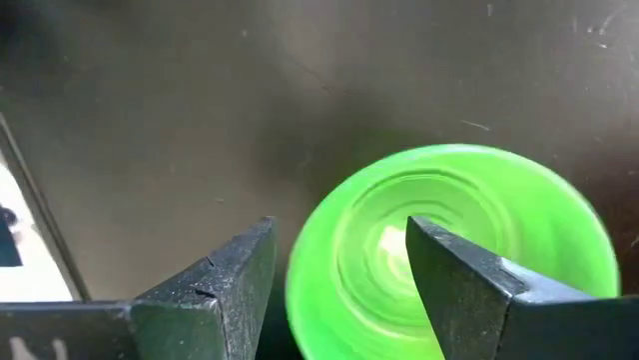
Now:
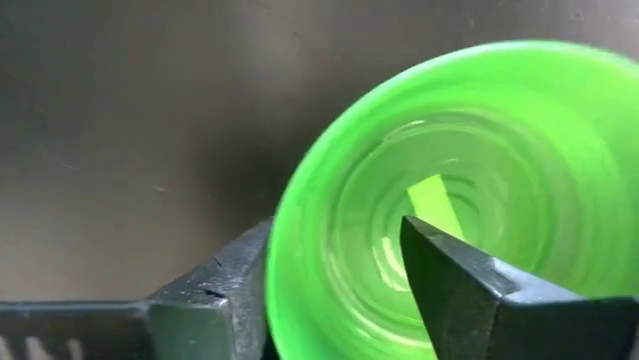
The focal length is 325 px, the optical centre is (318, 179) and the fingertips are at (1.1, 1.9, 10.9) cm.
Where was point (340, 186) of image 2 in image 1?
[360, 198]
